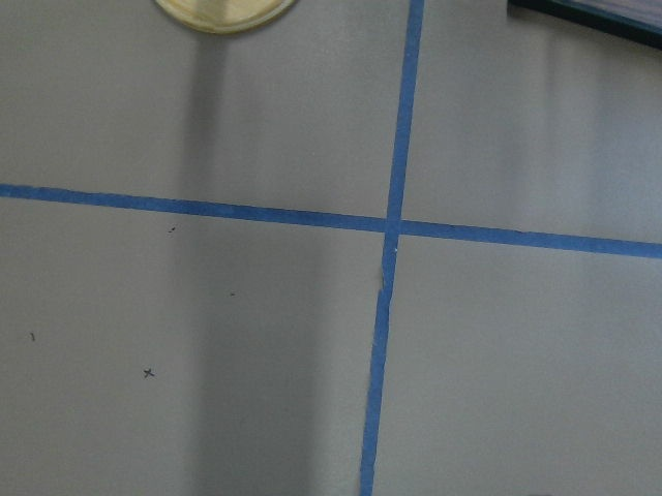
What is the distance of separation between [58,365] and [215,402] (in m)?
0.123

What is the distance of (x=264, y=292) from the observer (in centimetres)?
34.7

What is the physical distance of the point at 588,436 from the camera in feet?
1.087

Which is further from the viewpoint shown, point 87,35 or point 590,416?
point 87,35

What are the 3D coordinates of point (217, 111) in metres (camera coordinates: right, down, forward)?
(-0.084, -0.099, 0.351)

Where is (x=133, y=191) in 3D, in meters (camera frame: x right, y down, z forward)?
(-0.147, -0.041, 0.354)

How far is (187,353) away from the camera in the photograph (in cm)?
35.1

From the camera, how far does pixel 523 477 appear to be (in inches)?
13.15

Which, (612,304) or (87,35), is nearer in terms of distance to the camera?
(612,304)

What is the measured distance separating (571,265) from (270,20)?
27.6 centimetres

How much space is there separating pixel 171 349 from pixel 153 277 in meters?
0.055

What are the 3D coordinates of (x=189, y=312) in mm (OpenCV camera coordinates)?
(-105, 49, 351)

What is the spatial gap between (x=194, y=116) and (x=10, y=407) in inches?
10.25

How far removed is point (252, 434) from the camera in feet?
1.139

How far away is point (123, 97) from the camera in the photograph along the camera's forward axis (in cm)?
35.6

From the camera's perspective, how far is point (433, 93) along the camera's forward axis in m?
0.340

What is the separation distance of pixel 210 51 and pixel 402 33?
0.461 feet

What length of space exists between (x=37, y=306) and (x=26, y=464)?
12.0cm

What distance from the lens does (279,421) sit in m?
0.346

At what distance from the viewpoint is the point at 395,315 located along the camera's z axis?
1.118ft
